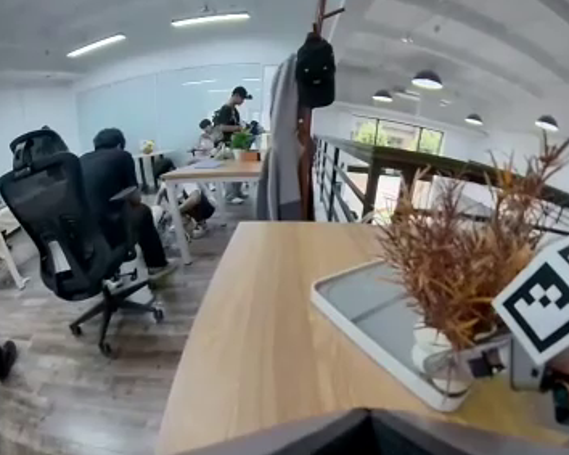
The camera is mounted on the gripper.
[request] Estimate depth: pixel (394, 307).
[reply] 36.8 centimeters
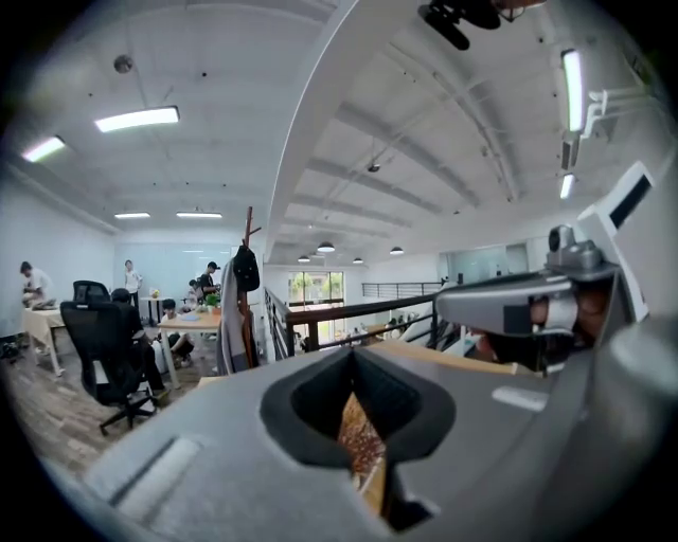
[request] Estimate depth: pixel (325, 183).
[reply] 385.4 centimeters
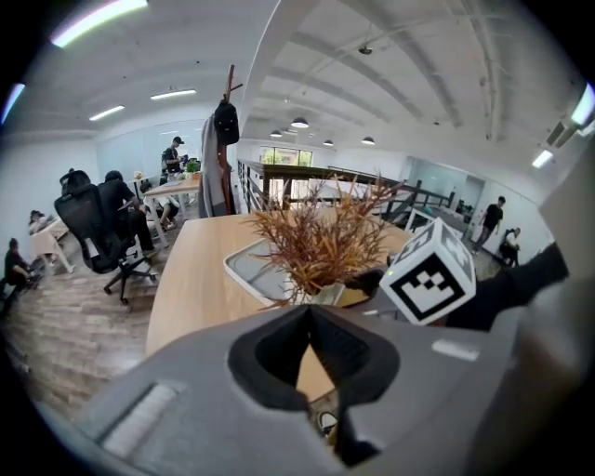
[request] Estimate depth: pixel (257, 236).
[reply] 55.7 centimeters
